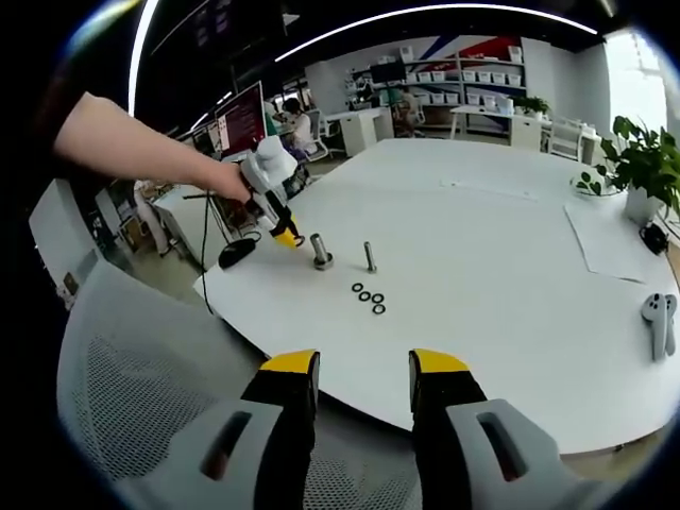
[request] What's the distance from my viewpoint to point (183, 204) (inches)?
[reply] ~55.3 in.
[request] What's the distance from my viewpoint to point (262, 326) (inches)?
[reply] ~13.1 in.
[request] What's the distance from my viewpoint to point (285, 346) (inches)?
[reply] ~11.7 in.
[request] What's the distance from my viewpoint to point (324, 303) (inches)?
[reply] ~13.8 in.
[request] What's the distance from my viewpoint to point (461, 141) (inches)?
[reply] ~36.8 in.
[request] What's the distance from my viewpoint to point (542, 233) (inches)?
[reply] ~13.7 in.
